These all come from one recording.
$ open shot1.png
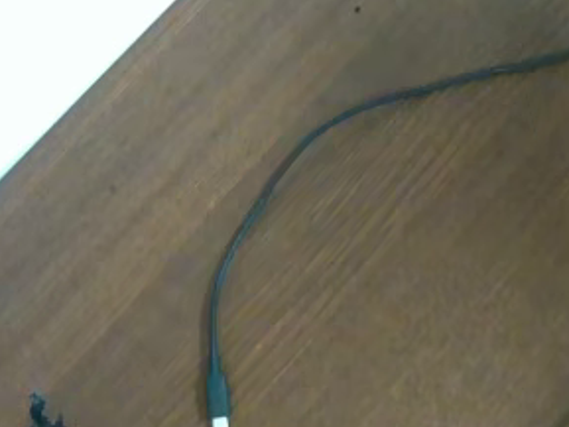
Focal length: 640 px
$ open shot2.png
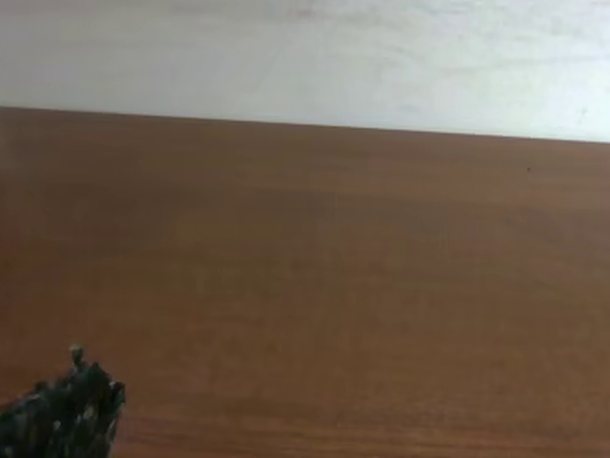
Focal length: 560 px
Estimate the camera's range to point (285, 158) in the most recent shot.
Judging by eye, point (285, 158) in the most recent shot is 565 mm from the camera.

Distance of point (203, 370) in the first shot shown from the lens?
From where the picture was taken, point (203, 370) in the first shot shown is about 371 mm away.

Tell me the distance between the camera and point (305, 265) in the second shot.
The distance from the camera to point (305, 265) in the second shot is 415 mm.

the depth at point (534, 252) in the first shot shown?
In camera coordinates, point (534, 252) in the first shot shown has a depth of 326 mm.

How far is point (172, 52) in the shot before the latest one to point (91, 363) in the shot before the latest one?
Between point (172, 52) in the shot before the latest one and point (91, 363) in the shot before the latest one, the distance is 217 mm.

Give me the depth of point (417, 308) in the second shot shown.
The distance from the camera to point (417, 308) in the second shot shown is 365 mm.

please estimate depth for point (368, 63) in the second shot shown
From where the picture was taken, point (368, 63) in the second shot shown is about 586 mm away.

